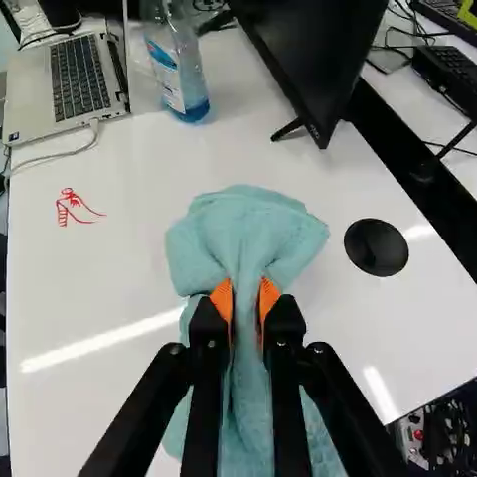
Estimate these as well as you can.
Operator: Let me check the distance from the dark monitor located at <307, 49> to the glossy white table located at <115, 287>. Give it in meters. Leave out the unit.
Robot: 0.410
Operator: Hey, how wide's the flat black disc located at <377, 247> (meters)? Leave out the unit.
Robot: 0.090
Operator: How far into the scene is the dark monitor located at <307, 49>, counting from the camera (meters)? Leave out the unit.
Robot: 0.314
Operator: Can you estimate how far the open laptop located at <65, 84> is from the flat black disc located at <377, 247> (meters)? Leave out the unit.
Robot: 0.646
